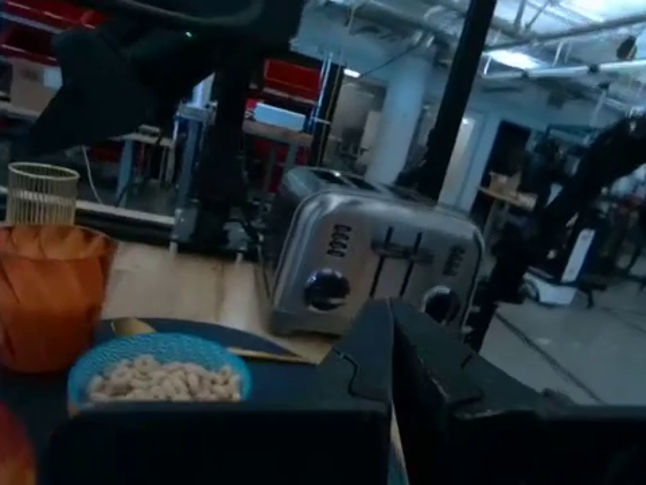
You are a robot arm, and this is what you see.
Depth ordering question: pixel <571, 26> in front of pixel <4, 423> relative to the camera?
no
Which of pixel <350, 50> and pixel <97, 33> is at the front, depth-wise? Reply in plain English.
Pixel <97, 33> is in front.
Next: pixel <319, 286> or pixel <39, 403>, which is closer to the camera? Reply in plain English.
Pixel <39, 403> is closer.
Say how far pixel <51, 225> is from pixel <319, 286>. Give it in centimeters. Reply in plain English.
Looks like 27.1 cm.
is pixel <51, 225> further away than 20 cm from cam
yes
